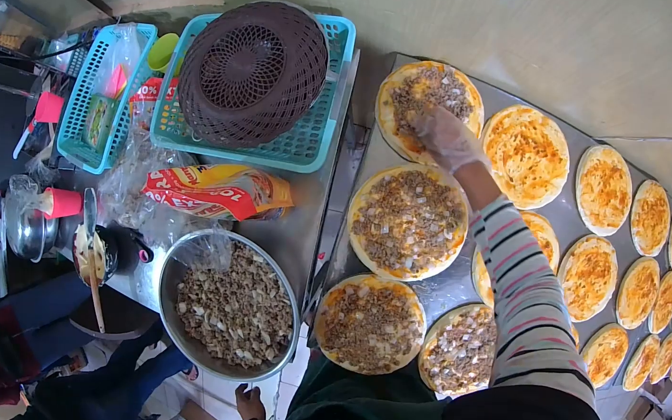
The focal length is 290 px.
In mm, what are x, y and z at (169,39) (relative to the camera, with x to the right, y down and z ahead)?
(-323, -321, 418)

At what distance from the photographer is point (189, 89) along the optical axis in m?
0.348

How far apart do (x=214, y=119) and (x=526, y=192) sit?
53.8 cm

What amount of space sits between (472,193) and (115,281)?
71.4 cm

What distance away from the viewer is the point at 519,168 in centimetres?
46.2

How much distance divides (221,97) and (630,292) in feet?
3.112

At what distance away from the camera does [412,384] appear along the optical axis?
48.1cm

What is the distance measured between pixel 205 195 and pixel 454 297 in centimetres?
46.2

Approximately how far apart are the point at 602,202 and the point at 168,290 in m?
0.894

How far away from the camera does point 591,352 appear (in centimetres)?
43.3

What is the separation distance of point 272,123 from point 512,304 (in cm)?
37.7

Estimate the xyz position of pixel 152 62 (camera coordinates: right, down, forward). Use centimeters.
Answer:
(-36.5, -28.6, 43.6)

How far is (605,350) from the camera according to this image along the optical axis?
42.5cm

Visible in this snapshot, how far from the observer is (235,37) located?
331mm

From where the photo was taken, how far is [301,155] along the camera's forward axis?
1.571 feet

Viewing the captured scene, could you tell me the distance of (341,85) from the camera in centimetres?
37.1

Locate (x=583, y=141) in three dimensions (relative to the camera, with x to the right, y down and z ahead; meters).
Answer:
(0.536, -0.155, 0.456)

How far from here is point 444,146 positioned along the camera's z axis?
1.296 feet
